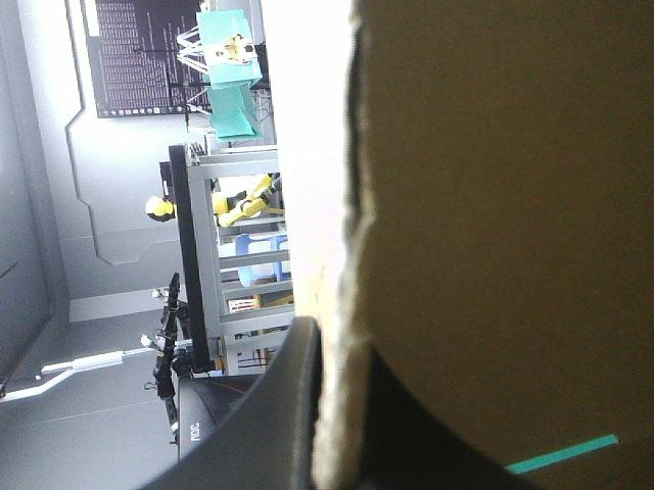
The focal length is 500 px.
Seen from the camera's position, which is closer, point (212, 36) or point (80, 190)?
point (212, 36)

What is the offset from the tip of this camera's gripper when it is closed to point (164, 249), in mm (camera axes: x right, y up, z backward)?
(-1488, -247, -4625)

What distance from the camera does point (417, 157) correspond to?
0.09 meters

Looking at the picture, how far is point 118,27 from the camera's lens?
426.7cm

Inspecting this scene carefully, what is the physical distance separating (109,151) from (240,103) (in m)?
2.14

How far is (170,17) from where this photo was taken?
14.185ft

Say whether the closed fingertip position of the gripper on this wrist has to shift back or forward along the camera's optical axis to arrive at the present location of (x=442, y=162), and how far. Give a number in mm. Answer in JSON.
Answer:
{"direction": "back", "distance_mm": 29}

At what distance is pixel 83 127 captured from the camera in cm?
437.8

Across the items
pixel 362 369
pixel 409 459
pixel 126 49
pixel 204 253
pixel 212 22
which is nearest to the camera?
pixel 409 459

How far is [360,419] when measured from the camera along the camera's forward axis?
7.5cm

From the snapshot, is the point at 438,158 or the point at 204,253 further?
the point at 204,253

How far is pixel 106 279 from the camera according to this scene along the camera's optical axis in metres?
4.72

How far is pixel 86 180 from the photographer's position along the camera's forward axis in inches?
176.18

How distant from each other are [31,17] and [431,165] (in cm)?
496.2

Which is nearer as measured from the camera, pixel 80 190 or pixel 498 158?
pixel 498 158

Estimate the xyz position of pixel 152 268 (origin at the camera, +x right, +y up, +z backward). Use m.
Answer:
(-1.599, -0.463, -4.771)

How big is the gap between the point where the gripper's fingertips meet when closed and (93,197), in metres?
4.85

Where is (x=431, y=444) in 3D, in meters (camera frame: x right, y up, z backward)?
(0.015, -0.030, -0.068)

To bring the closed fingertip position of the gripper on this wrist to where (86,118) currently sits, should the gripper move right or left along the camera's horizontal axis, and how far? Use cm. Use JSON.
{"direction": "left", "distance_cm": 202.8}

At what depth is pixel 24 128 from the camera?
4267mm

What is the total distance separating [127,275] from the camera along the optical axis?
474.8cm

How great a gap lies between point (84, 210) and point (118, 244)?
0.41 meters

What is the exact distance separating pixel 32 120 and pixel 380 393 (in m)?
4.93

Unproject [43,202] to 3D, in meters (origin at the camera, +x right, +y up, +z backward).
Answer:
(-2.432, 0.151, -4.444)

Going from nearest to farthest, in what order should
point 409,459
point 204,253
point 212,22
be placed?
point 409,459 → point 204,253 → point 212,22

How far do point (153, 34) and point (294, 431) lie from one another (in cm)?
477.4

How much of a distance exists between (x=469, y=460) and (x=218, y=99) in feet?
9.56
